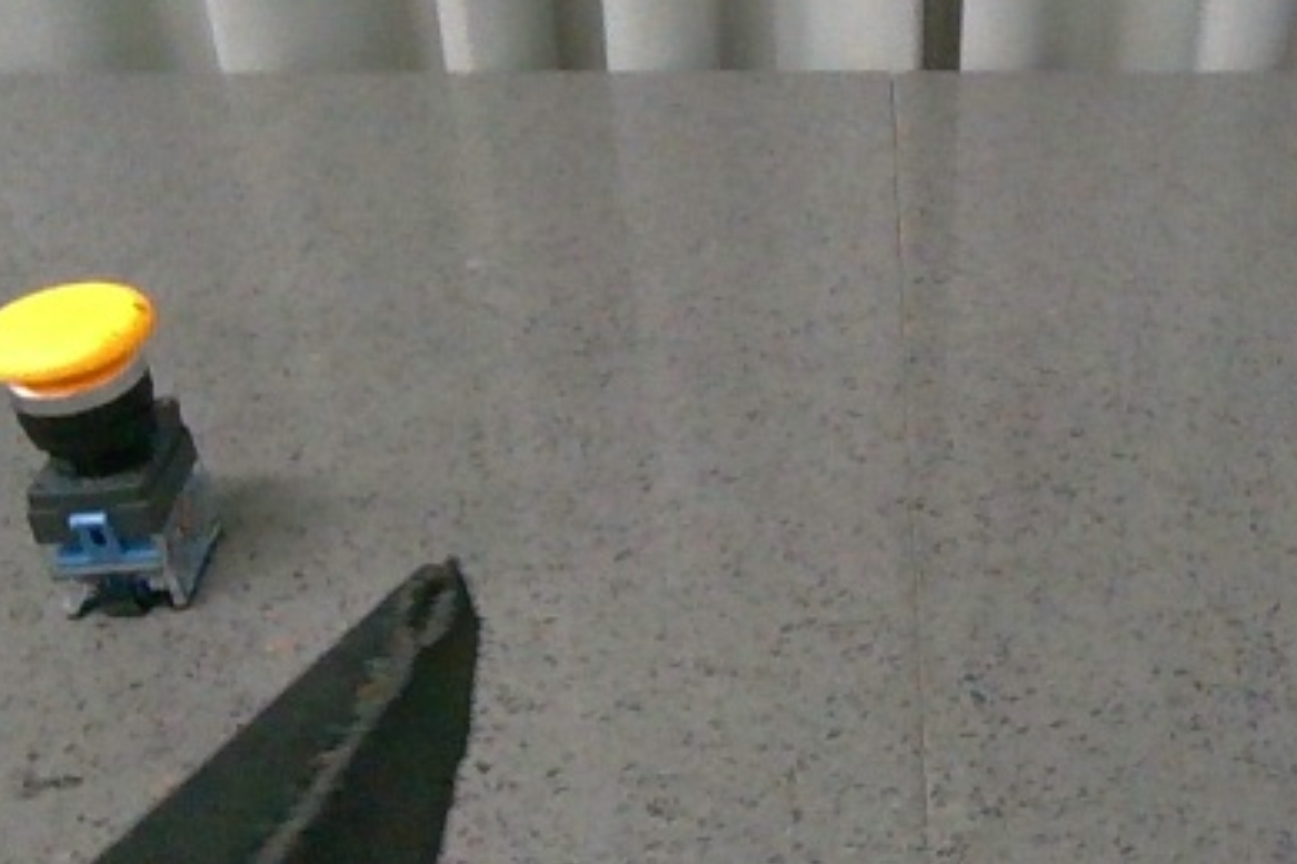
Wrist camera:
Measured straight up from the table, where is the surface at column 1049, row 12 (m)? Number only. 0.020
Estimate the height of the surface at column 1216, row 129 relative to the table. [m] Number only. 0.000
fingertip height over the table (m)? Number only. 0.161
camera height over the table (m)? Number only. 0.231
